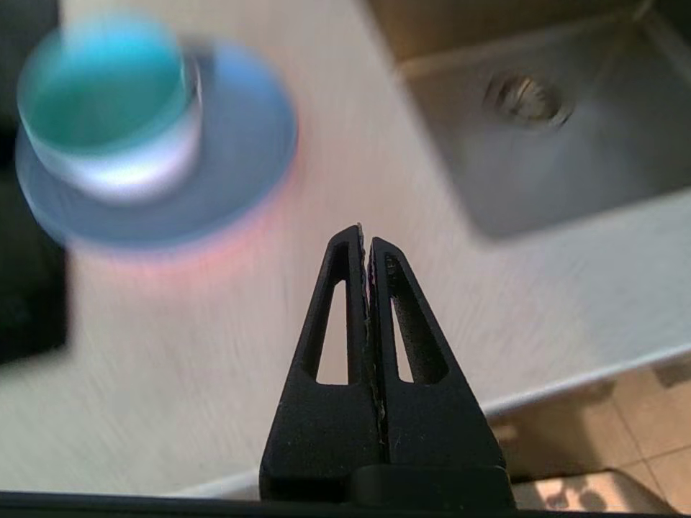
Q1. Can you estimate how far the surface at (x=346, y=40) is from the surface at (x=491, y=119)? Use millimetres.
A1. about 298 millimetres

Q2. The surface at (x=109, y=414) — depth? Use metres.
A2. about 0.289 metres

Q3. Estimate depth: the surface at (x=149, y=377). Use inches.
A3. about 11.7 inches

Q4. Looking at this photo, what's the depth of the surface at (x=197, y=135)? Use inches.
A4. about 13.8 inches

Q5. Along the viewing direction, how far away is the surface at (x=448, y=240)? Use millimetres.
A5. about 333 millimetres

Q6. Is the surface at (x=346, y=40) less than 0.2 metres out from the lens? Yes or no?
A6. no

